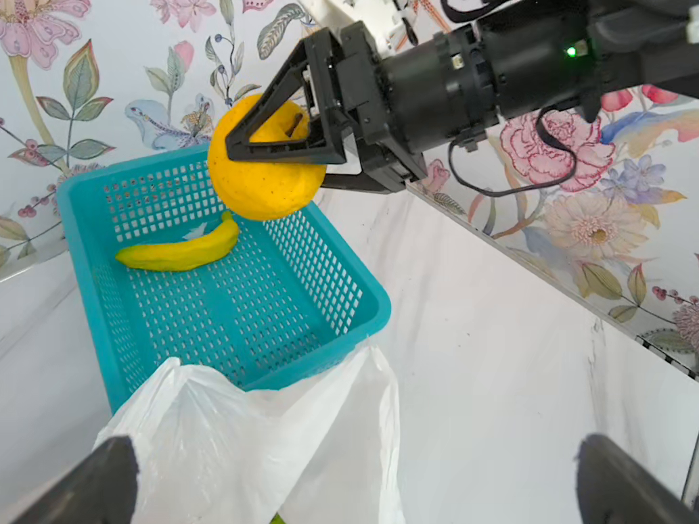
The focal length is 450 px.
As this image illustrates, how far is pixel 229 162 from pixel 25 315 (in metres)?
0.411

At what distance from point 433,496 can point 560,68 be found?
39.3 centimetres

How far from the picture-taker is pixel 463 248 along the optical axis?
0.706 meters

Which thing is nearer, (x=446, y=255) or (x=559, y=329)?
(x=559, y=329)

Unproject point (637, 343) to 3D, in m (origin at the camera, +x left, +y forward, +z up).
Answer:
(-0.389, 0.623, -0.100)

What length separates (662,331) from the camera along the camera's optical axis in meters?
0.669

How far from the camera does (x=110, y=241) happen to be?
59.5cm

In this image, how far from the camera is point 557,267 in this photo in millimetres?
740

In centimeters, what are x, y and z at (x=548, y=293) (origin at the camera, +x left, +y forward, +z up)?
(-28.9, 66.3, -3.9)

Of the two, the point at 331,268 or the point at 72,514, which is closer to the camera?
the point at 72,514

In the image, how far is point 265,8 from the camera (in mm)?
687

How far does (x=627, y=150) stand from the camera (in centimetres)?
58.4

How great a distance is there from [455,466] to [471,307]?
0.667 ft

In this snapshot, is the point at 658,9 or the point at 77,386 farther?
the point at 77,386

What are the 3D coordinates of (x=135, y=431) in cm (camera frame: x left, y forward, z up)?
(12.2, 27.6, -8.9)

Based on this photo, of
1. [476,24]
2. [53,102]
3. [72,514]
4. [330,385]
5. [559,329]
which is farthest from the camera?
[559,329]

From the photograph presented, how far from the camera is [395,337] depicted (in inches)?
22.98

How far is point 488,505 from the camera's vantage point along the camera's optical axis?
1.539ft

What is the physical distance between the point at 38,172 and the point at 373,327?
0.474 metres

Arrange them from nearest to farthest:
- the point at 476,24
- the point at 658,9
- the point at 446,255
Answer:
the point at 658,9 → the point at 476,24 → the point at 446,255

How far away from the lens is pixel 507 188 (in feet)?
2.400

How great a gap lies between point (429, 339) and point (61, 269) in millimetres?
471

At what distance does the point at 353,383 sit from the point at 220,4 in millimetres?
570
